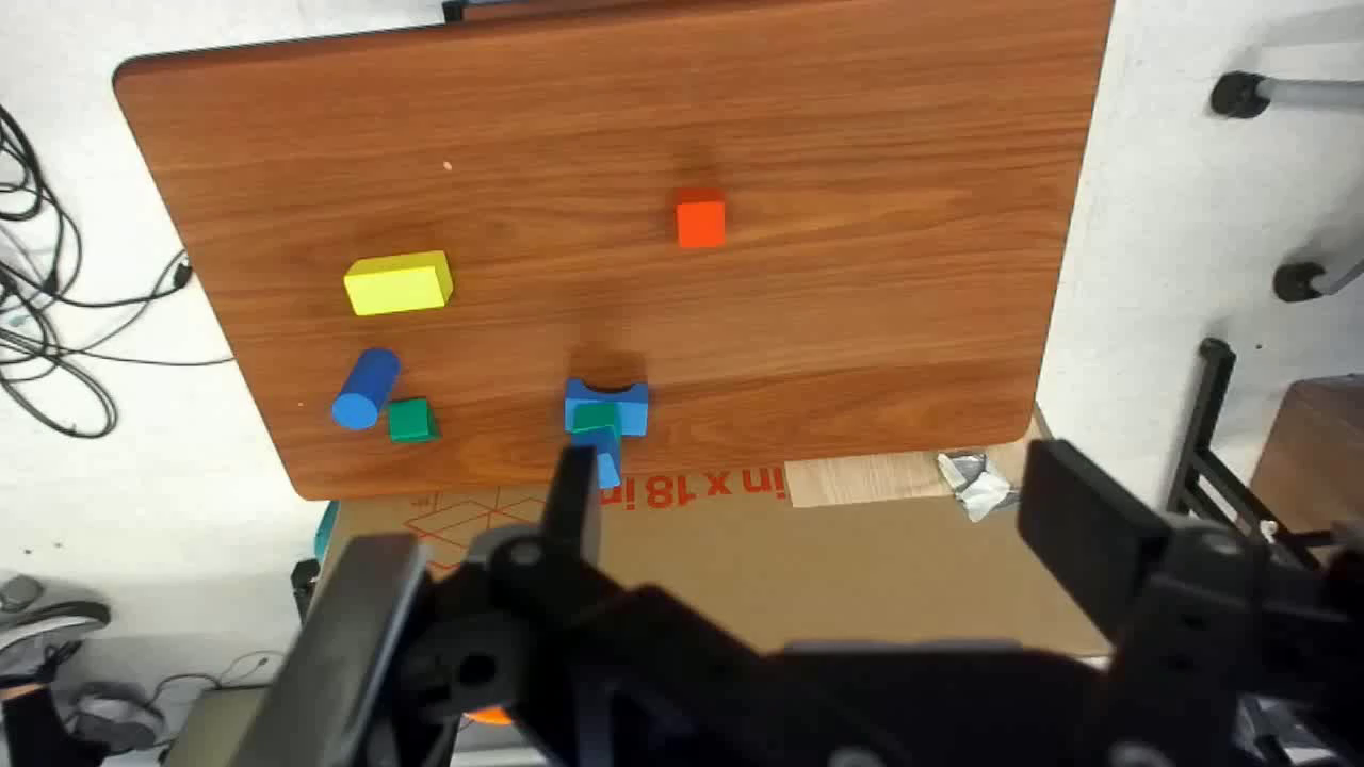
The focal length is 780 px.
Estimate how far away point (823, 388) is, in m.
0.594
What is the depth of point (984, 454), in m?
0.633
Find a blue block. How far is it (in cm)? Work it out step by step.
Pixel: (367, 390)
Endpoints: (347, 427), (385, 350)
Span in pixels = sqrt((385 - 347)^2 + (427 - 350)^2) = 86 px
Physical span ≈ 6.3 cm
Depth = focal length * physical span / span in pixels = 780 * 6.3 / 86 = 57.1 cm
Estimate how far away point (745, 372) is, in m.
0.584
